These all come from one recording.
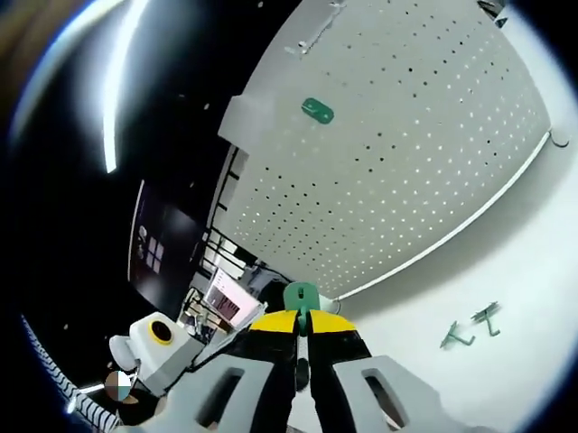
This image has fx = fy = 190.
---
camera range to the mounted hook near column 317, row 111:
22.6cm
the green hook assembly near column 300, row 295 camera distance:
12.5cm
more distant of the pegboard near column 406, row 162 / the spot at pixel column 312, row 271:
the spot at pixel column 312, row 271
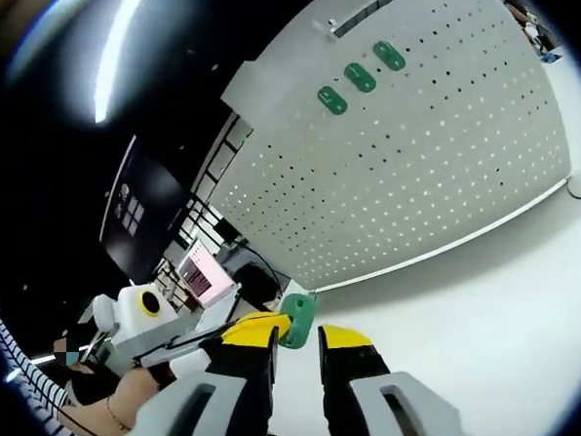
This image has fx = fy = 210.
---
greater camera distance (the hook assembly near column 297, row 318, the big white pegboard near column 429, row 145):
the big white pegboard
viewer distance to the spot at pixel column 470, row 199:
22.6cm
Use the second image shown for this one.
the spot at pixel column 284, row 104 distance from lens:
27.1cm
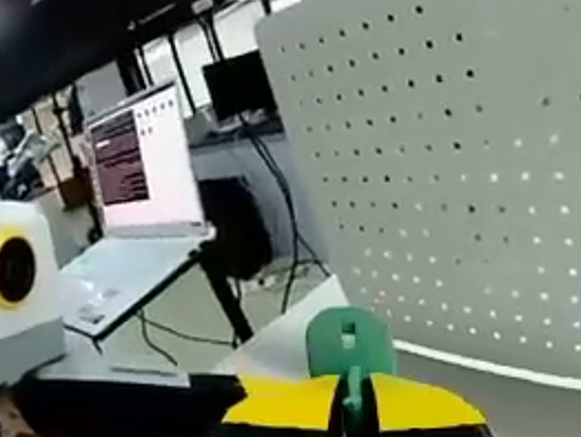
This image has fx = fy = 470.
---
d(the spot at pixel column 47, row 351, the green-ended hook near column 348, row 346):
11.7cm
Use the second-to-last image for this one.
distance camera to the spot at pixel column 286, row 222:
41.9cm
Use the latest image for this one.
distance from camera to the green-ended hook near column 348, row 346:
12.7cm
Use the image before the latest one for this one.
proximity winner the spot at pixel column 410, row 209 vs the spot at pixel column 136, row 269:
the spot at pixel column 410, row 209
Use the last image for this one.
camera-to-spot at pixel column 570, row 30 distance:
22.1cm
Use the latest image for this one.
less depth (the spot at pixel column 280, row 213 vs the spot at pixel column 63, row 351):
the spot at pixel column 63, row 351
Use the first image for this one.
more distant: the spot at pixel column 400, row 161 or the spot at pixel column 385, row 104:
the spot at pixel column 400, row 161
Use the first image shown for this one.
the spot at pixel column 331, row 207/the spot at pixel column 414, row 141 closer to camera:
the spot at pixel column 414, row 141
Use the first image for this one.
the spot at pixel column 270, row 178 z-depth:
31.7cm
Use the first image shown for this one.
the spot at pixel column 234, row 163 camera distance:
369.7cm
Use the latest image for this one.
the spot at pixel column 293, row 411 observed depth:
8.8cm
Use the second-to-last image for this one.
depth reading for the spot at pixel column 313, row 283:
51.6cm
